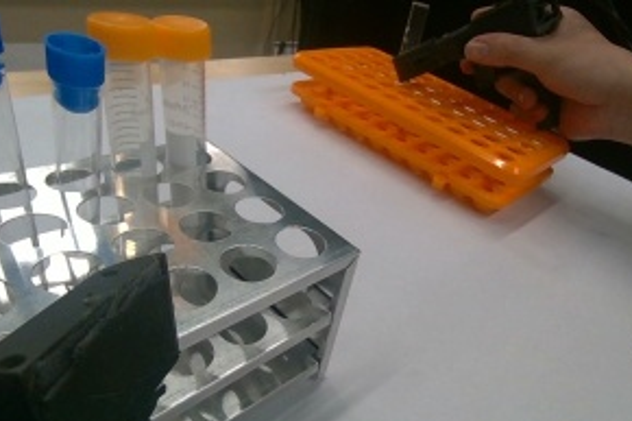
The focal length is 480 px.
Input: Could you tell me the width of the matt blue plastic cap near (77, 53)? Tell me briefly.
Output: Maybe 1.5 centimeters.
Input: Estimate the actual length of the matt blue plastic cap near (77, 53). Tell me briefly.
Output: 2.3 centimeters.
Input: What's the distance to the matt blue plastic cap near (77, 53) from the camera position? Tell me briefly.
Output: 13.8 centimeters.
